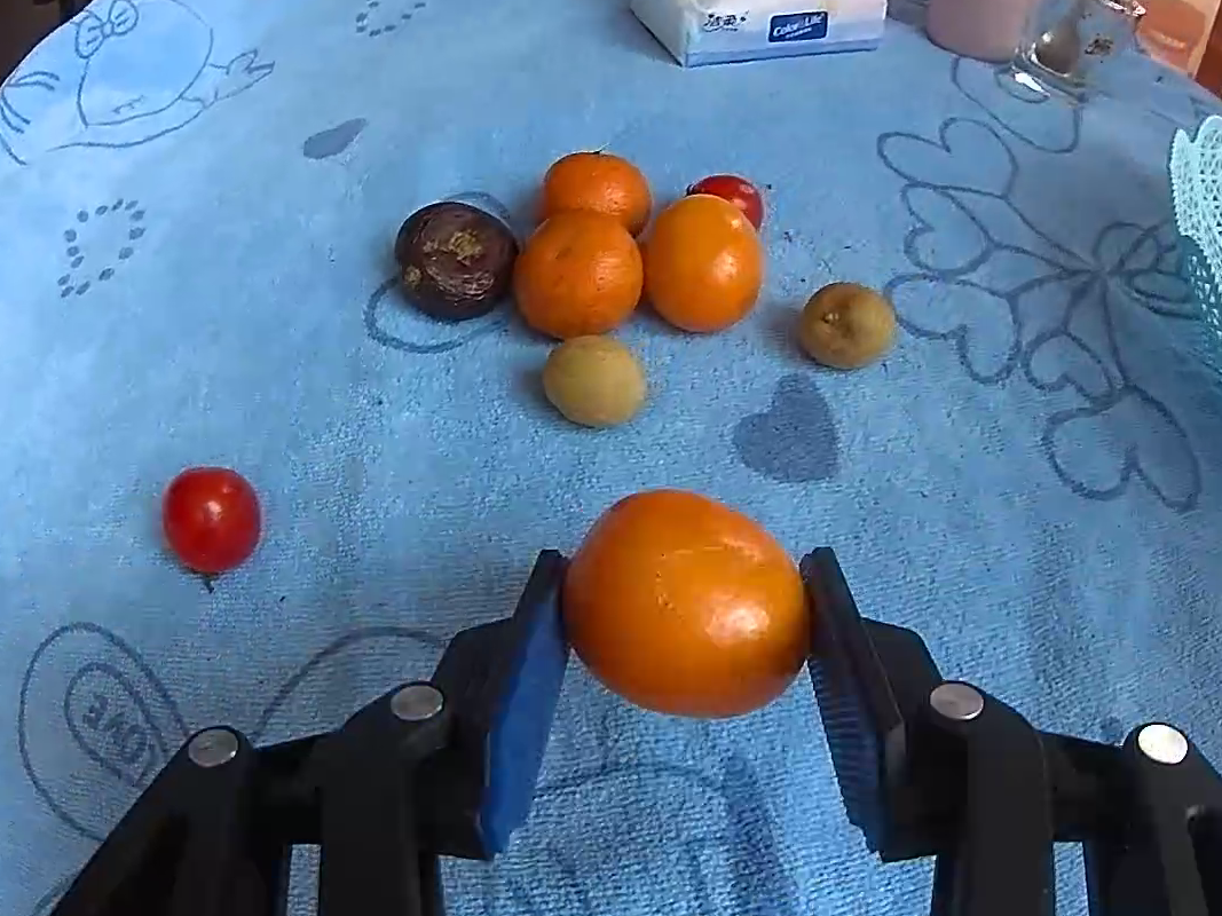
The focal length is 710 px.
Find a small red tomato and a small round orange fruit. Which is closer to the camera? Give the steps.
Small red tomato: at (212, 508), depth ≈ 14.8 cm
Small round orange fruit: at (683, 601), depth ≈ 9.6 cm
Depths: 9.6 < 14.8
Answer: small round orange fruit
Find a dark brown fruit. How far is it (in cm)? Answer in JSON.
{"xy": [454, 250], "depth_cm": 21.3}
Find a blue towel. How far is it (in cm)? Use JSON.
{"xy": [142, 275], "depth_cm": 22.6}
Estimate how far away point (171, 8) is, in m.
0.31
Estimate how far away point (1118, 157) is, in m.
0.31
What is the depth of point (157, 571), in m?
0.16
